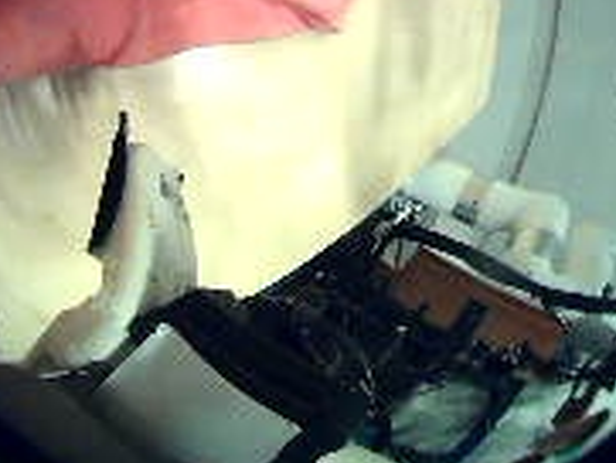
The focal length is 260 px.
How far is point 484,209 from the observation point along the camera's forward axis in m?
0.400

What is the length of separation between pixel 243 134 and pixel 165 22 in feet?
0.310

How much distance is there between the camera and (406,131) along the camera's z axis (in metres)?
0.320

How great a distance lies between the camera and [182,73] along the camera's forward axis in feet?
0.377

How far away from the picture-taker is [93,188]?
133 mm

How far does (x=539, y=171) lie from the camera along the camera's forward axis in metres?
0.979

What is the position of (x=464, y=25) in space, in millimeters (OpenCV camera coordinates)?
(269, -292, 282)

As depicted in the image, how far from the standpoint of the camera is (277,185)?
0.733 feet

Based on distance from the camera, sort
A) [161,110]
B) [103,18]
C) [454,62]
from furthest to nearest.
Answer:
1. [454,62]
2. [161,110]
3. [103,18]

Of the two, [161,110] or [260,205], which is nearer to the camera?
[161,110]

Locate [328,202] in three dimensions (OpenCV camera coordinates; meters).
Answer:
(0.022, -0.031, 0.293)

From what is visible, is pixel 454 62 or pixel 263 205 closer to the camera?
pixel 263 205

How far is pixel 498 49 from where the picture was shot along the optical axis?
709mm

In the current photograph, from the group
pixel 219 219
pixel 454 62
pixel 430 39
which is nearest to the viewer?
pixel 219 219

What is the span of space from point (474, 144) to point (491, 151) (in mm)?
92

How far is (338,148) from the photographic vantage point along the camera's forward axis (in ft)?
0.805

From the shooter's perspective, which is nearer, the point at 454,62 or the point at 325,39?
the point at 325,39

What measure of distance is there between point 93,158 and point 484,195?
49.6 centimetres

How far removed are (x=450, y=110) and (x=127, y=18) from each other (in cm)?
49.7

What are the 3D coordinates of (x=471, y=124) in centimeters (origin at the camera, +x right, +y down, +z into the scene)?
(78.5, -41.5, 104.6)

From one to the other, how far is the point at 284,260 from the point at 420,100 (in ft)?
0.866

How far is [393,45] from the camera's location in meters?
0.203

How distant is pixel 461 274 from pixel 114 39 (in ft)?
6.173
